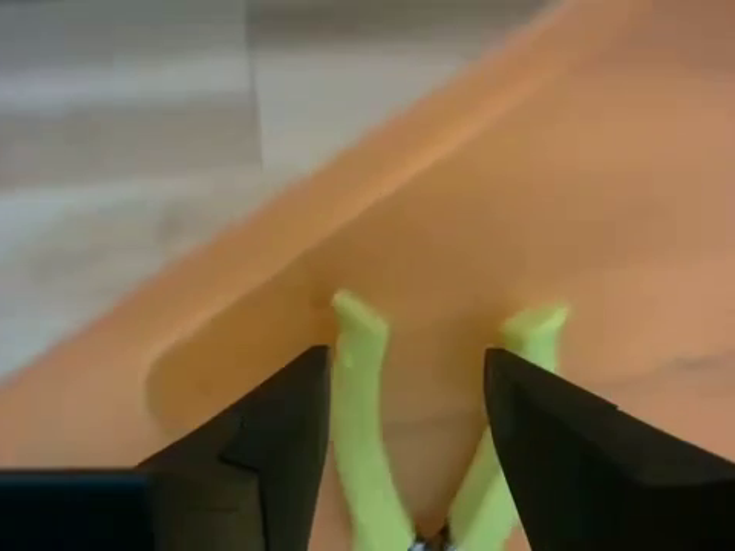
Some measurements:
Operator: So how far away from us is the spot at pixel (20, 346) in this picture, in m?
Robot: About 0.142 metres.
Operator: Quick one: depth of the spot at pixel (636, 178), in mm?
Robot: About 165 millimetres.
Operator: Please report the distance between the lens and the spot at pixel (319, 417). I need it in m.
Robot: About 0.090 metres.
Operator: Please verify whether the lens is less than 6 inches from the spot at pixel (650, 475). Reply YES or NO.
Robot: YES.
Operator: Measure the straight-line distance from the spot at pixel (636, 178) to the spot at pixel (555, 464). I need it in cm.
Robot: About 12.4 centimetres.
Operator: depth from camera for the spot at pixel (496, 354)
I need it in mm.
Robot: About 103 millimetres.
